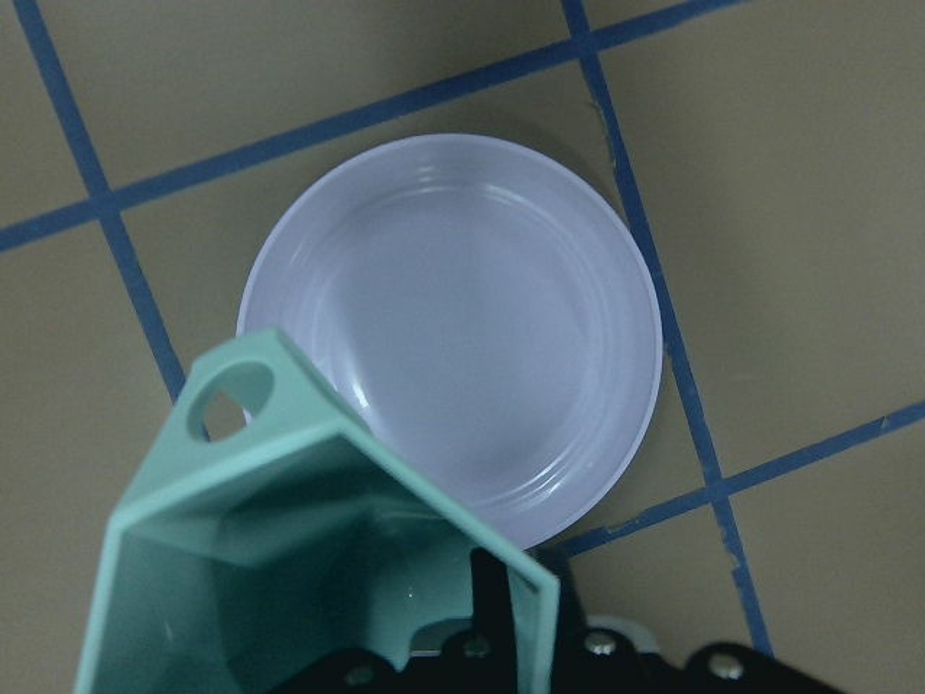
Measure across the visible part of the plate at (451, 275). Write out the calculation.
True size ≈ 19.3 cm
Edge pixels: (315, 183), (642, 434)
Apparent size = √((642 − 315)² + (434 − 183)²) = 412 px
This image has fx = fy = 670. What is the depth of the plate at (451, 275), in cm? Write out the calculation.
Distance from the camera = focal length × true size / apparent size = 670 × 19.3 / 412 = 31.4 cm
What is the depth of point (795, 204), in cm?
34.9
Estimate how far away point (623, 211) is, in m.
0.339
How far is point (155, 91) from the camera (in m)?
0.308
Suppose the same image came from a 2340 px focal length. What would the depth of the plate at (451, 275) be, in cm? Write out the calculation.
Distance from the camera = focal length × true size / apparent size = 2340 × 19.3 / 412 = 109.6 cm
